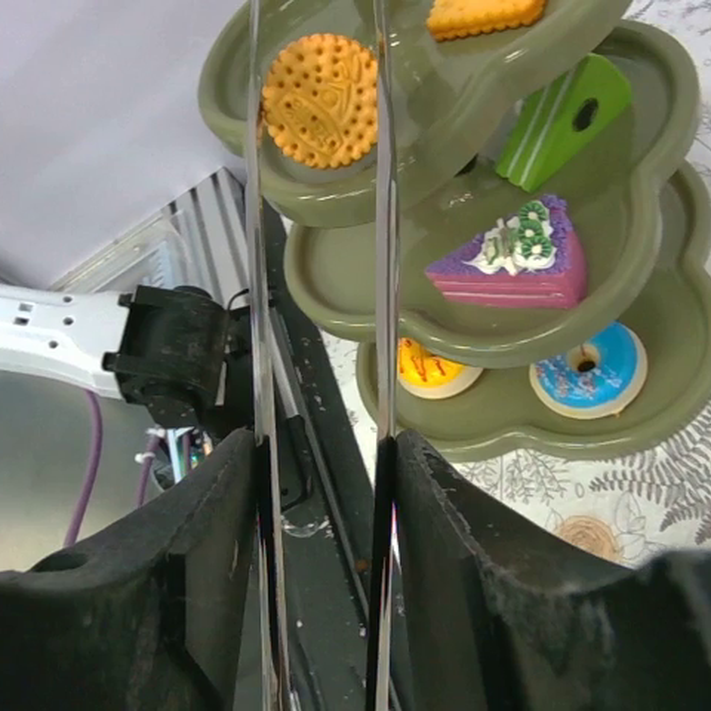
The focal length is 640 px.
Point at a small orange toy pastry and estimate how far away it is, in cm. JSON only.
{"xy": [434, 378], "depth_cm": 44.5}
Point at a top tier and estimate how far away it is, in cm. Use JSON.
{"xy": [459, 77], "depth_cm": 24.5}
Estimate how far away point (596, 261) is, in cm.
30.3
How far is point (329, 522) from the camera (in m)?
0.470
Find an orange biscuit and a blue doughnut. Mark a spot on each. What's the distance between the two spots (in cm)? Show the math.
Orange biscuit: pixel (320, 80), depth ≈ 18.1 cm
Blue doughnut: pixel (587, 393), depth ≈ 38.8 cm
Difference in the image plane ≈ 18.7 cm
Depth difference = 38.8 - 18.1 = 20.7 cm
Distance = sqrt(difference in the image plane^2 + depth difference^2) = sqrt(18.7^2 + 20.7^2) = 27.9 cm
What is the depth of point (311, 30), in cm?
31.9
